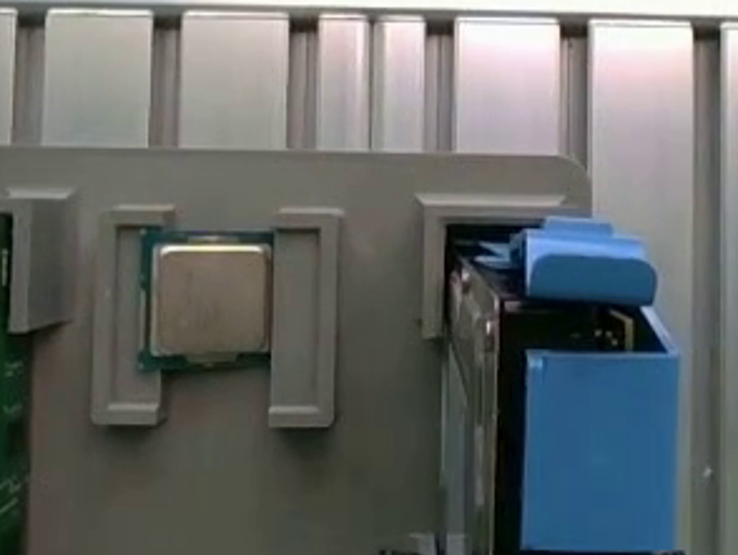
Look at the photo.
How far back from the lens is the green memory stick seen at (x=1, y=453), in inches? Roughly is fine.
~11 inches
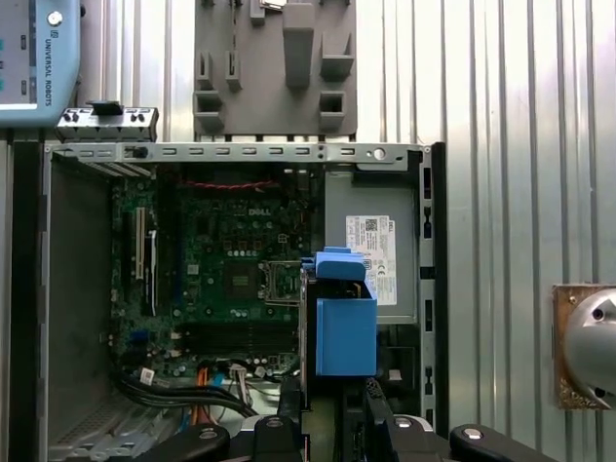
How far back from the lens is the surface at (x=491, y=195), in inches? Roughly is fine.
~20 inches
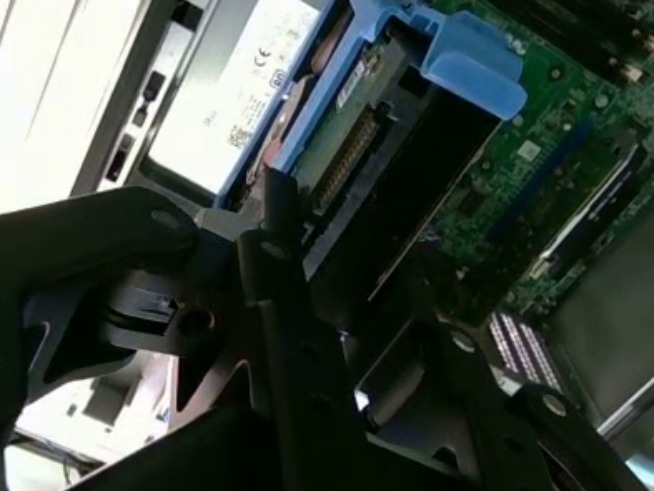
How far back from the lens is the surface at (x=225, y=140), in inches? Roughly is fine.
~13 inches
